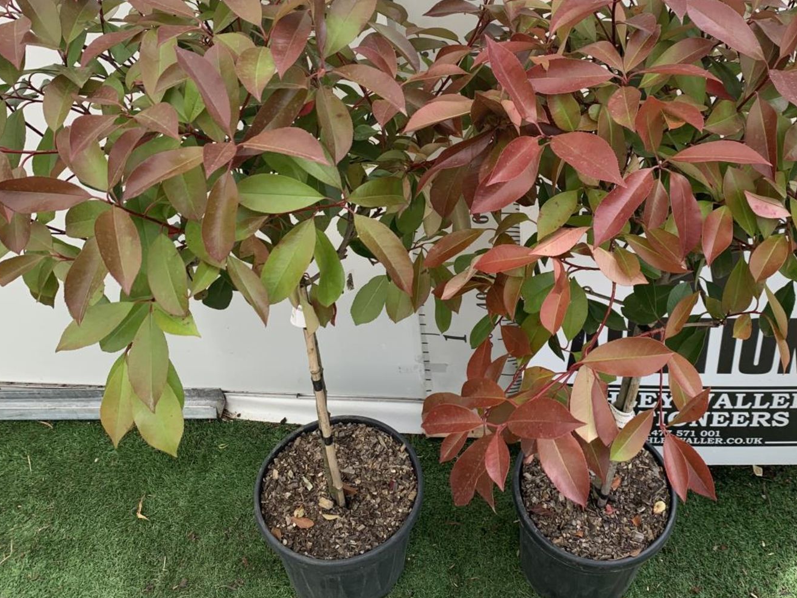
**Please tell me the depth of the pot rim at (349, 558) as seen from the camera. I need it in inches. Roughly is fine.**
67 in

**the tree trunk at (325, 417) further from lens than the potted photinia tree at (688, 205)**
Yes

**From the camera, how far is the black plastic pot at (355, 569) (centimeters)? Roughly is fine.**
172 cm

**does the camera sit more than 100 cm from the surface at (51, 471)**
Yes

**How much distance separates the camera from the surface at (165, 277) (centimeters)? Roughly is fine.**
116 cm

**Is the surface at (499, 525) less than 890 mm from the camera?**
No

